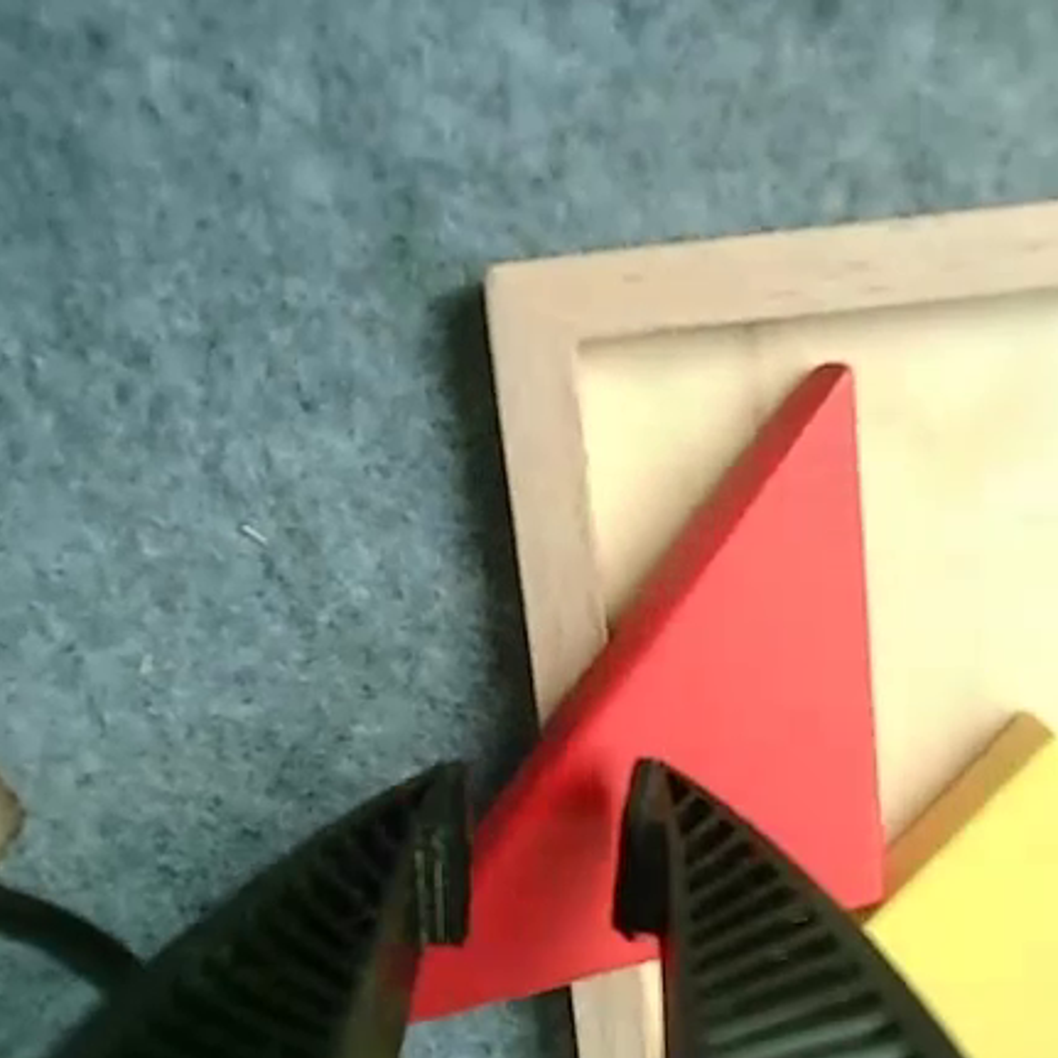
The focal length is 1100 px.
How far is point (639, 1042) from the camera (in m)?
0.148
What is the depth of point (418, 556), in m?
0.140
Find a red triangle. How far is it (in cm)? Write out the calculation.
Pixel: (759, 666)
Edges: (590, 667), (882, 867)
Apparent span = sqrt((882 - 590)^2 + (867 - 667)^2) = 354 px
Physical span: about 4.5 cm
Depth = focal length * physical span / apparent span = 1100 * 4.5 / 354 = 14.0 cm
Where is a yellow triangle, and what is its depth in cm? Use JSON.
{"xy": [1054, 921], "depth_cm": 14.2}
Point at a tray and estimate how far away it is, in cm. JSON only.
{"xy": [538, 516], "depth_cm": 13.0}
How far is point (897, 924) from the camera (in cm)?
14.2
